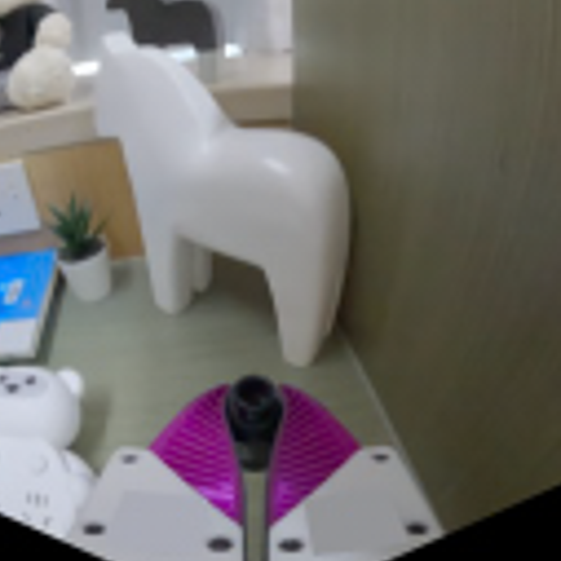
Which of pixel 64,284 or pixel 386,231 is the shorter distance from the camera?
Pixel 386,231.
Which is further off, pixel 262,245 or pixel 307,421?
Pixel 262,245.
closer to camera: pixel 355,187 or pixel 382,37?
Pixel 382,37.
What depth does the camera see pixel 183,147 at in cm?
About 26.1 centimeters.
